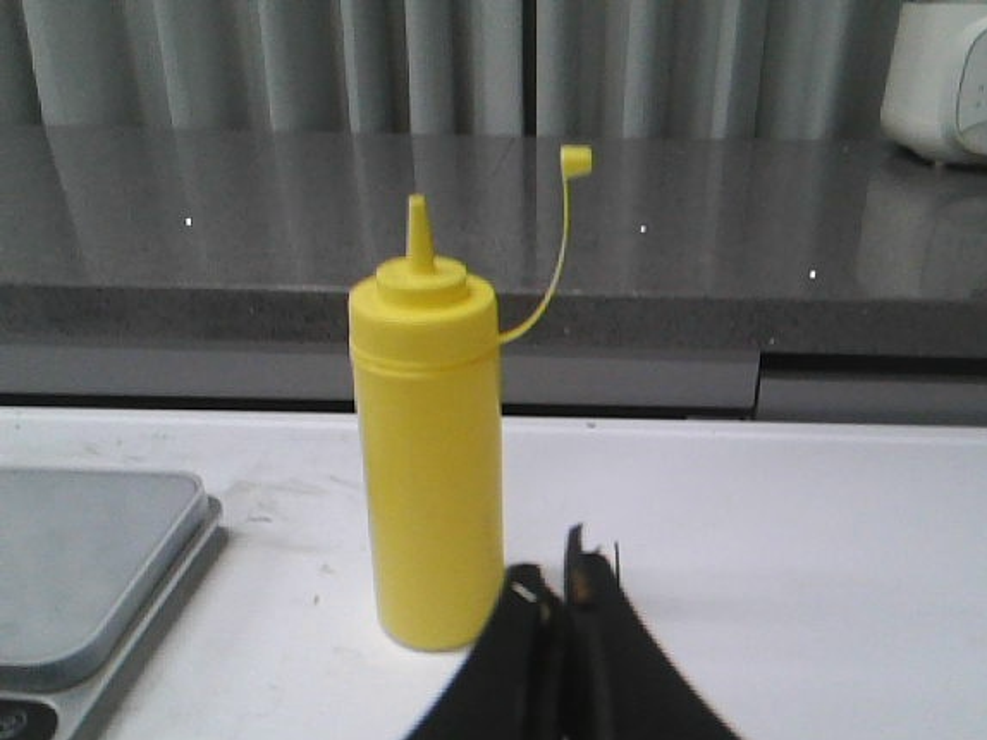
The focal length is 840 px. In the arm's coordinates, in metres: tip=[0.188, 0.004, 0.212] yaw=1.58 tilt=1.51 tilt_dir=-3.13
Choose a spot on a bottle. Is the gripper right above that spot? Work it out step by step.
Bottle: pixel (425, 481)
Where the gripper would land: below the picture
Gap right in the picture ≈ -0.059 m
Gap up in the picture ≈ 0.218 m
Picture right, in the arm's axes = (cos(yaw), sin(yaw)) = (cos(1.58), sin(1.58)) = (-0.009, 1.000)
Picture up, in the arm's axes = (-sin(yaw), cos(yaw)) = (-1.000, -0.009)
Move = gap right × picture right + gap up × picture up = -0.059 × (-0.009, 1.000) + 0.218 × (-1.000, -0.009) = (-0.217, -0.061) m
New position = tip + move = (0.188, 0.004) + (-0.217, -0.061) = (-0.029, -0.057) m
Length of the move = √((-0.217)² + (-0.061)²) = 0.225 m
Lined up (within 0.02 m)? 0.225 ≥ 0.02, so no
